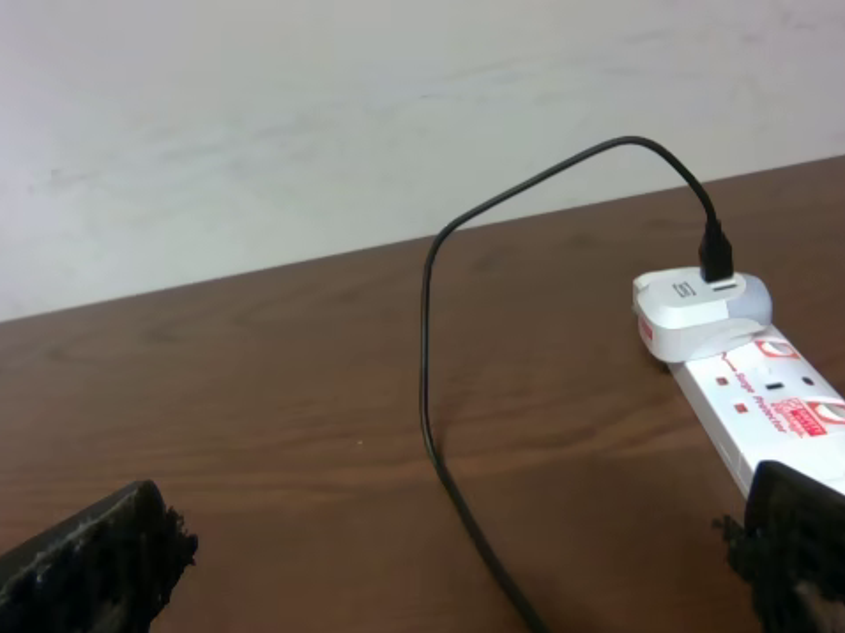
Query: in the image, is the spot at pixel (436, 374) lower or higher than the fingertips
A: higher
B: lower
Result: A
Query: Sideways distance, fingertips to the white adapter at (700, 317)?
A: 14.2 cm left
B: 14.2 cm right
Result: B
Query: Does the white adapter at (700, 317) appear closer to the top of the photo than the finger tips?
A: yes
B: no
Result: A
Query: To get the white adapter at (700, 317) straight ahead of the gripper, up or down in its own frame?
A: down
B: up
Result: A
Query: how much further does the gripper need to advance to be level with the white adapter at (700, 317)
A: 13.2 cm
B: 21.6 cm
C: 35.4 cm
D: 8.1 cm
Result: B
